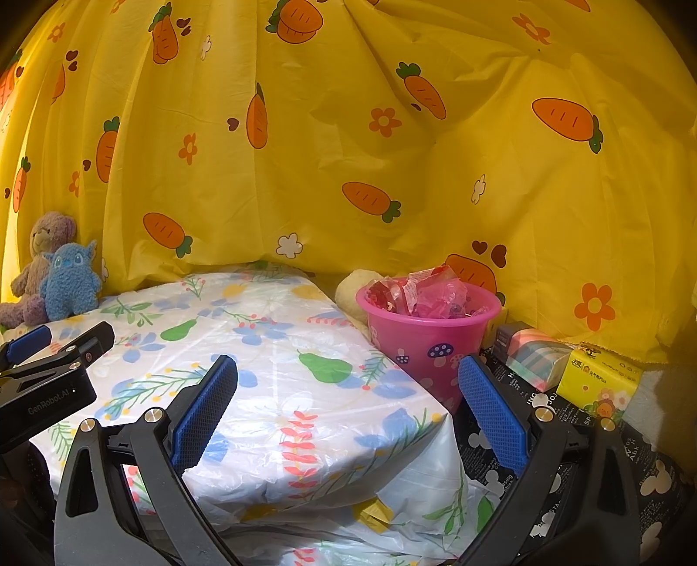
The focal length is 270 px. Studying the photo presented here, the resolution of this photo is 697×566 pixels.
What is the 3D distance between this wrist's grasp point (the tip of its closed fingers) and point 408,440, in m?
0.179

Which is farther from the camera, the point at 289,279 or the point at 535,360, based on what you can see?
the point at 289,279

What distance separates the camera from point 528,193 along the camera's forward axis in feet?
1.325

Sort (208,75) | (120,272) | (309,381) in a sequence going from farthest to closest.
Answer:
(120,272), (208,75), (309,381)

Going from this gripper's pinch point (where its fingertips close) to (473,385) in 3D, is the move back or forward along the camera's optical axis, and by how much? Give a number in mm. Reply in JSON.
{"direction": "back", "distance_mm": 34}

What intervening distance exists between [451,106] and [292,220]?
472 mm

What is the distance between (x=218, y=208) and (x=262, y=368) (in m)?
0.403

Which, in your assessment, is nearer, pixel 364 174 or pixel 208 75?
pixel 208 75

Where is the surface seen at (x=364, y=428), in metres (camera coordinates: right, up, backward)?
(0.018, -0.146, -0.248)

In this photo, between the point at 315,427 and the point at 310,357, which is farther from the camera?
the point at 310,357

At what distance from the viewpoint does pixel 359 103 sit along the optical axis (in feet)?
1.829

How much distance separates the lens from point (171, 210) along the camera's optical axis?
22.53 inches

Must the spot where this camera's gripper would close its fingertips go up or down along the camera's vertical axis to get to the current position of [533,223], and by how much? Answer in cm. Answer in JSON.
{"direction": "up", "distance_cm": 15.5}

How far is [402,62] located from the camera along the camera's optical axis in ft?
1.443

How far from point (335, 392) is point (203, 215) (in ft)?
1.692

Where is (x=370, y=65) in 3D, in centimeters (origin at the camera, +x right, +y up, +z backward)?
(5.7, 53.2, -48.8)

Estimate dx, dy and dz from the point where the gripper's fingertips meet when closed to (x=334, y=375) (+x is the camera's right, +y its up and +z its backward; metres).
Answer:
(-0.017, -0.081, -0.206)

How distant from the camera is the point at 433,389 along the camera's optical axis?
36.9 cm

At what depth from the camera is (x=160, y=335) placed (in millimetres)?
394

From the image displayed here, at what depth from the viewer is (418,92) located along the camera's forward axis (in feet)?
1.651

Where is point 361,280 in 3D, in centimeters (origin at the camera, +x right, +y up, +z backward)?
(3.6, 1.2, -62.7)

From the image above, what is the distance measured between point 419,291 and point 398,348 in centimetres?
9.9

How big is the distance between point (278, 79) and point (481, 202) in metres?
0.579

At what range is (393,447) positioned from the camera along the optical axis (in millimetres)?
233

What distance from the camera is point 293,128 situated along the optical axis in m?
0.590

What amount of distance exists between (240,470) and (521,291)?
556 millimetres

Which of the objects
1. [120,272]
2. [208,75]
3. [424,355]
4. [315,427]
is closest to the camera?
[315,427]
